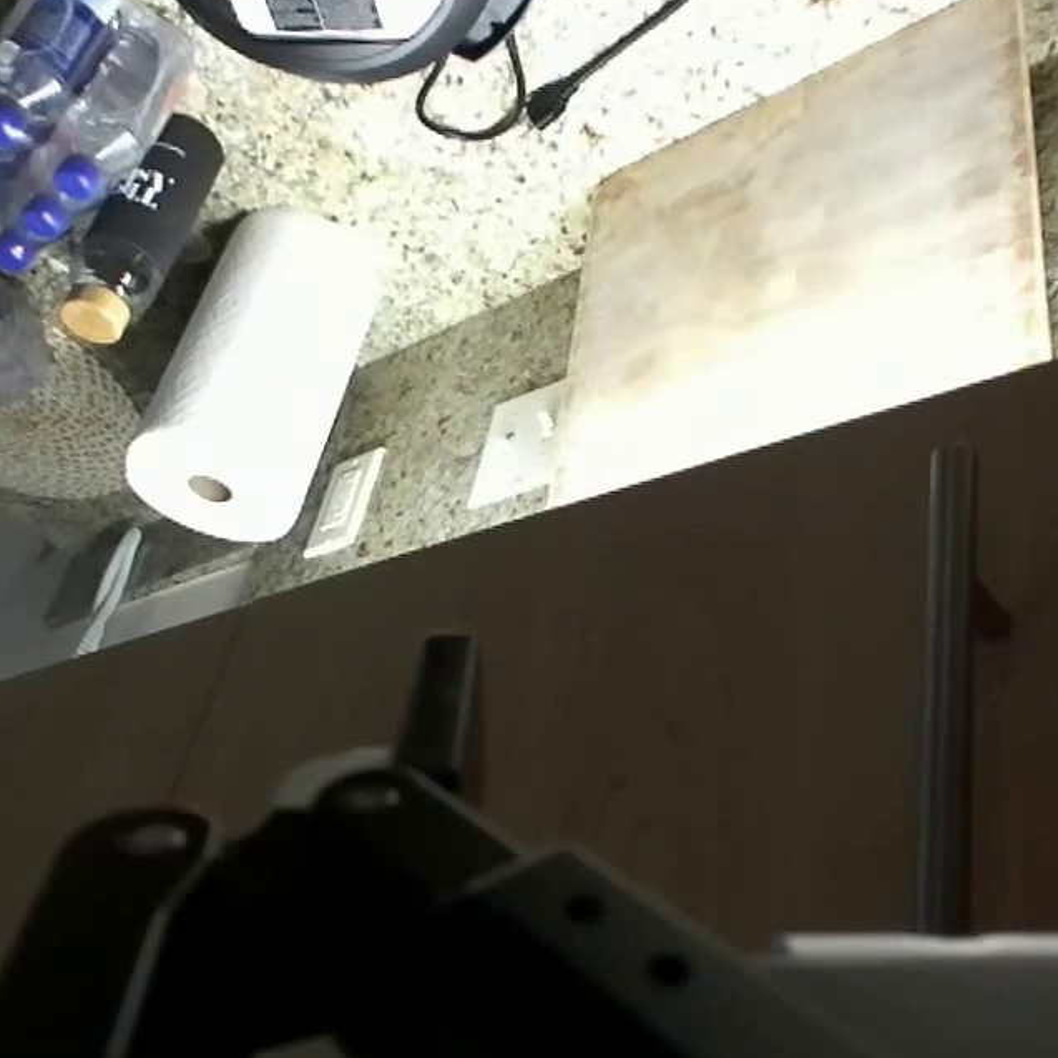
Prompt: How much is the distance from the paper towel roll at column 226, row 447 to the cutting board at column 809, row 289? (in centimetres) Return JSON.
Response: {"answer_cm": 51.6}

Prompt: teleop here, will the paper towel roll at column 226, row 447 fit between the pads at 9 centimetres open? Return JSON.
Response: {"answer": false}

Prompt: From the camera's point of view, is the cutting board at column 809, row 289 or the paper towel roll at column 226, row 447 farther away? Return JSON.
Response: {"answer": "paper towel roll"}

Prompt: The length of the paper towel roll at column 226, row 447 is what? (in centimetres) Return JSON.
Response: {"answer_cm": 32.5}

